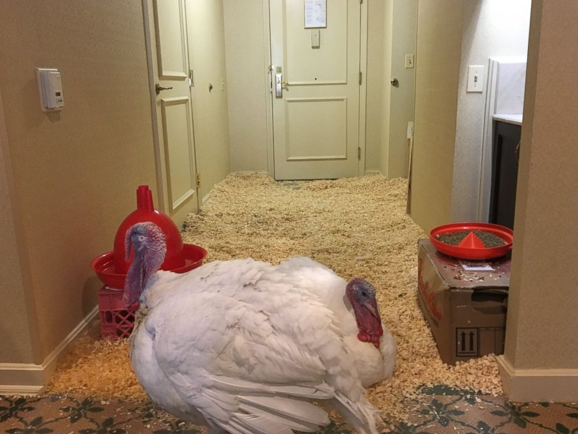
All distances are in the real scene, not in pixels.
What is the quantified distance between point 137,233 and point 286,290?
0.47 meters

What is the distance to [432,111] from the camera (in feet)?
10.7

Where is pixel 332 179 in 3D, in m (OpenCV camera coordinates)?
(0.50, -0.43, 5.98)

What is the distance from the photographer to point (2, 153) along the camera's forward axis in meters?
1.74

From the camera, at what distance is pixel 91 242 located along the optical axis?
2406 mm

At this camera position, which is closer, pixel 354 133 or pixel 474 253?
pixel 474 253

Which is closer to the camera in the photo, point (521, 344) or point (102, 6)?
point (521, 344)

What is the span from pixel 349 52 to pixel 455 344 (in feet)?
14.1

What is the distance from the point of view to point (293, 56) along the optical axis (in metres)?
5.71

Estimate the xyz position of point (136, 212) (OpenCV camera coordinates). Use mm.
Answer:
(-670, -22, 2303)

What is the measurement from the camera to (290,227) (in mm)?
4012

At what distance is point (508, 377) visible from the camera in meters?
1.84

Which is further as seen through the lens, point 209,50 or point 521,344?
point 209,50

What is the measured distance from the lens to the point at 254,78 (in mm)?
5817

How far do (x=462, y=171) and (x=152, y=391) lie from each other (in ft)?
6.93

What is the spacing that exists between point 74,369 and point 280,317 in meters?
1.14

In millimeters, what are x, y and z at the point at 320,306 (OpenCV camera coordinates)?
(84, 239, 1397)

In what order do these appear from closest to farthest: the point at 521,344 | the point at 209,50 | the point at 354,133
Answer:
the point at 521,344
the point at 209,50
the point at 354,133

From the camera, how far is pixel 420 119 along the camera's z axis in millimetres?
3586

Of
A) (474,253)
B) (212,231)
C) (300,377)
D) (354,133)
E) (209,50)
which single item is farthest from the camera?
(354,133)

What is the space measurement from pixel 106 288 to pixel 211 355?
108 centimetres

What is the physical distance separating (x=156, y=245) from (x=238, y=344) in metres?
0.41

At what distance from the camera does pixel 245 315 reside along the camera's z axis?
4.36 ft
